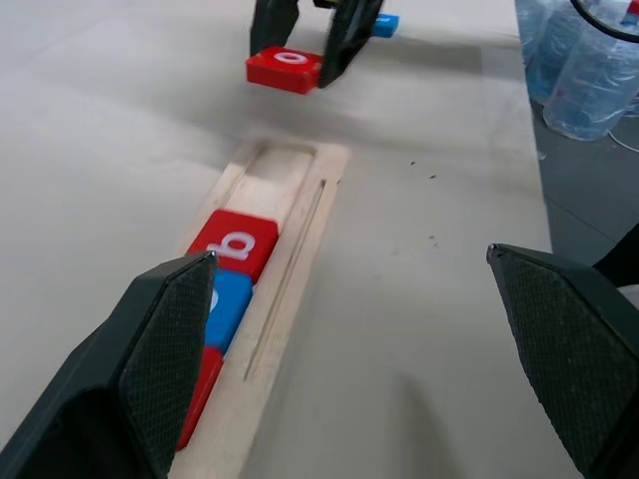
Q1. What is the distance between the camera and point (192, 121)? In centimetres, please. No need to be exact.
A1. It's 25 centimetres away.

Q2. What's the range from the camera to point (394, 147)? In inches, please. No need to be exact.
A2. That's 9 inches.

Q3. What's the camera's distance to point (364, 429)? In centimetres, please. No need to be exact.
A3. Around 13 centimetres.

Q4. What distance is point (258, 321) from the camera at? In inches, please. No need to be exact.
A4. Depth: 6 inches.

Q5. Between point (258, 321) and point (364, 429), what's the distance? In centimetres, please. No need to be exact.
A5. Estimated: 5 centimetres.

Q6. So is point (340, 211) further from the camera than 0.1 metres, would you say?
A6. yep

